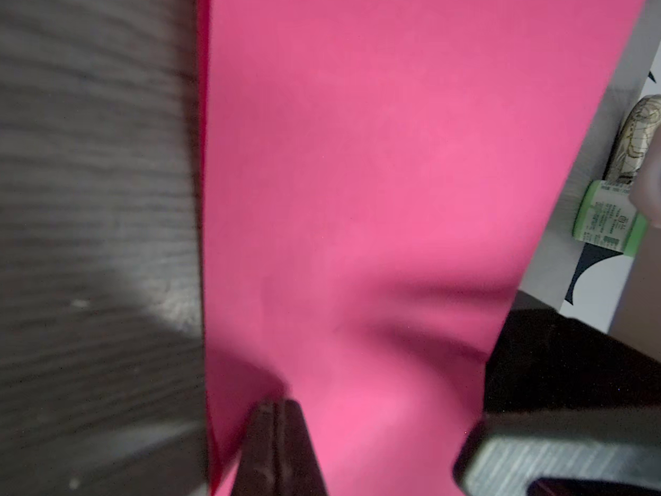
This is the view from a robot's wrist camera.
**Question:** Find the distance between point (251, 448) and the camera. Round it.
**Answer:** approximately 8 centimeters

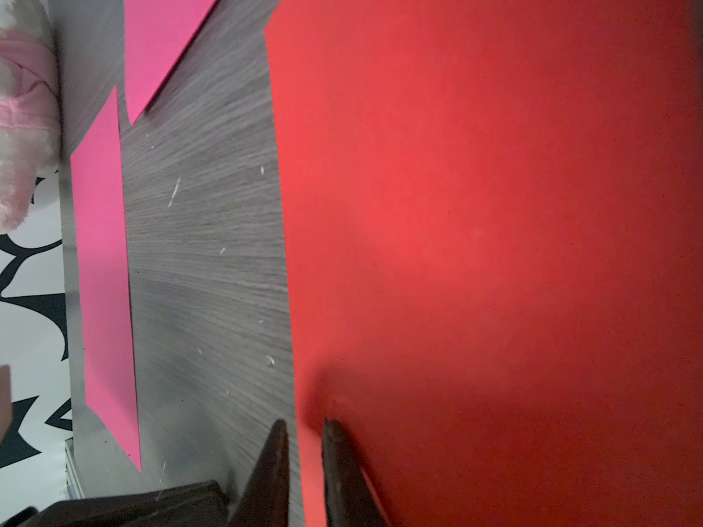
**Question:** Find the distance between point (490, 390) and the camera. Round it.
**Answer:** approximately 6 centimeters

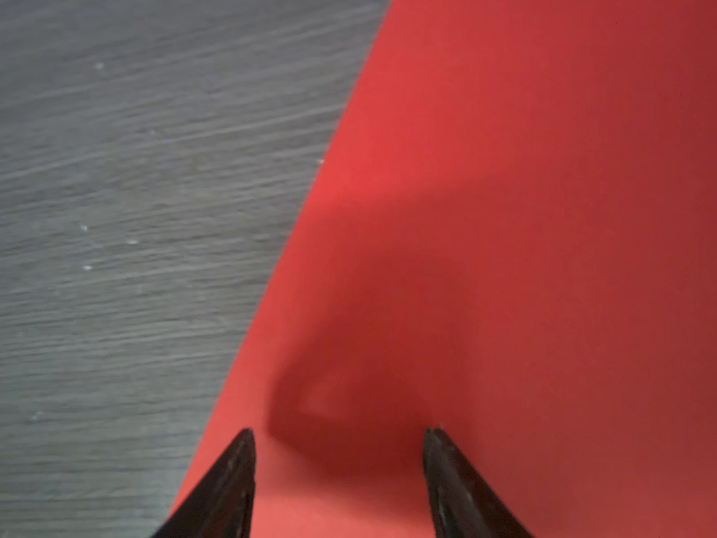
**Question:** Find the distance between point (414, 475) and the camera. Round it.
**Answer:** approximately 10 centimeters

